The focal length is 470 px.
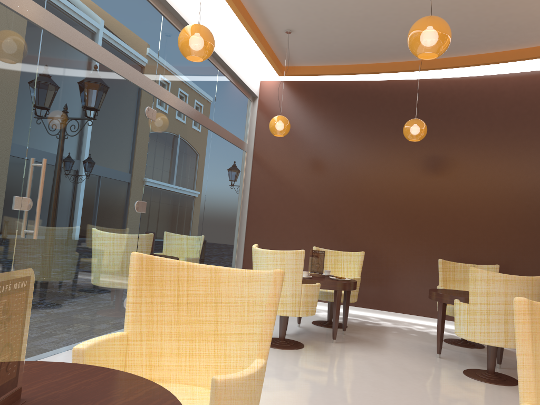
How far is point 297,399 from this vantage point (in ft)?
10.9

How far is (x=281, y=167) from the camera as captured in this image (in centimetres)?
802

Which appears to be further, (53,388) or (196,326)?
(196,326)

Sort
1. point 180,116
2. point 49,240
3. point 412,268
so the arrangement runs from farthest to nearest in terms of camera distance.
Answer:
1. point 412,268
2. point 180,116
3. point 49,240

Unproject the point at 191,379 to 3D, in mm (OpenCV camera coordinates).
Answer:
(-347, 781, 2060)

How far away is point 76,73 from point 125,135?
856 millimetres

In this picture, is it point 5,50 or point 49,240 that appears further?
point 49,240

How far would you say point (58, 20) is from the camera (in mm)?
3583

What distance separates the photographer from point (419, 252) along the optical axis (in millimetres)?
7196

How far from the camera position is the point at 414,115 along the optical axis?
292 inches

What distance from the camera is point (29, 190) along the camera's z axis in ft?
11.3

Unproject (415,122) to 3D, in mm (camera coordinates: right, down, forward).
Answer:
(1836, -1006, 5889)

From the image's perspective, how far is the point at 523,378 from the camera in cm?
157

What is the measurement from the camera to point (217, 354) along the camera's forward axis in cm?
204

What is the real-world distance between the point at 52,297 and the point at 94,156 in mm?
1240

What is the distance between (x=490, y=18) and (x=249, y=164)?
13.8 ft

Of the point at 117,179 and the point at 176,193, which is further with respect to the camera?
the point at 176,193

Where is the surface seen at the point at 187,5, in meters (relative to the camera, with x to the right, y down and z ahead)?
(-0.95, -2.30, 5.44)

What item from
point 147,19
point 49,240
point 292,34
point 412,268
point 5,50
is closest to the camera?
point 5,50

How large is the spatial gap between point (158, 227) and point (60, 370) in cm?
395

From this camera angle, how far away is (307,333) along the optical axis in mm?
5608

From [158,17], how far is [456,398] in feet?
15.1

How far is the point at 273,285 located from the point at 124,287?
3305 millimetres
